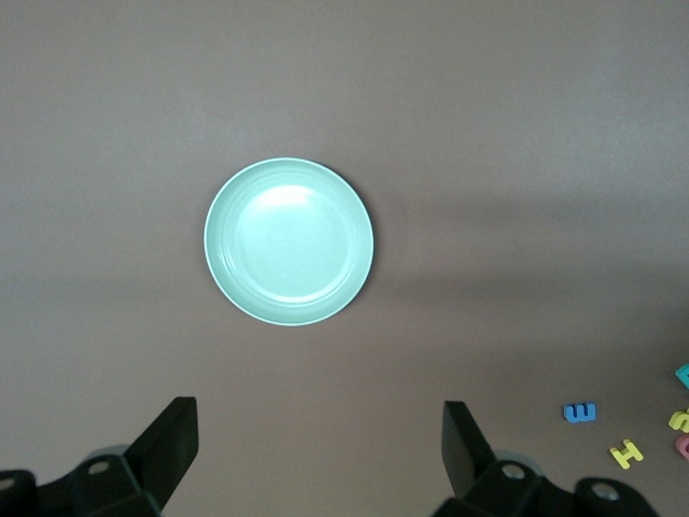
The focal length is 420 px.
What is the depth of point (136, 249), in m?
0.523
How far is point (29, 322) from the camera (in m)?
0.548
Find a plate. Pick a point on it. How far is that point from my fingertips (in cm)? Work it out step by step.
Where the fingertips would meet: pixel (321, 420), depth ≈ 16.4 cm
Plate: pixel (287, 236), depth ≈ 50.9 cm
Forward = object depth - fingertip depth = 50.9 - 16.4 = 34.5 cm
Right of the fingertips ≈ -6.2 cm
Down from the fingertips ≈ -9.5 cm
Total distance = √(forward² + right² + down²) = √(34.5² + (-6.2)² + (-9.5)²) = 36.3 cm
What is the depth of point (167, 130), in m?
0.492
